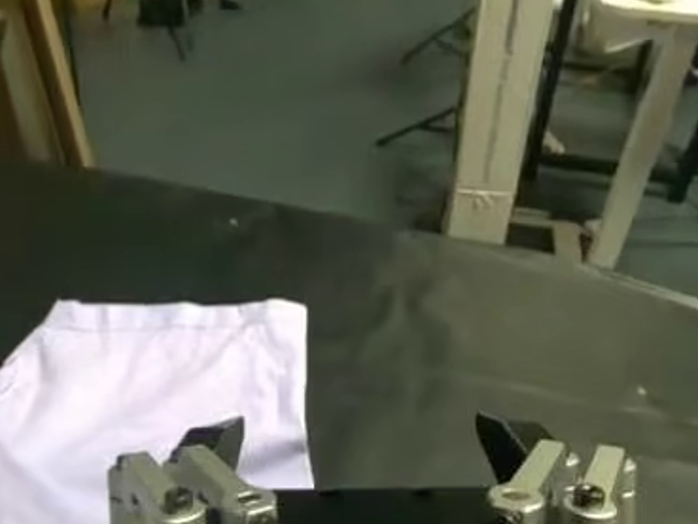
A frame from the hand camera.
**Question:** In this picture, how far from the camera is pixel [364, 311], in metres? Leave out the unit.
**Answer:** 0.39

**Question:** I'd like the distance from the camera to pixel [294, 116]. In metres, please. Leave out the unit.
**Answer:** 2.60

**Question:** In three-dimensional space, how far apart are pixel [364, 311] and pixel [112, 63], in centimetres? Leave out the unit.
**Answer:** 302

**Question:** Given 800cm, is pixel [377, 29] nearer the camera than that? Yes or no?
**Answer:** yes

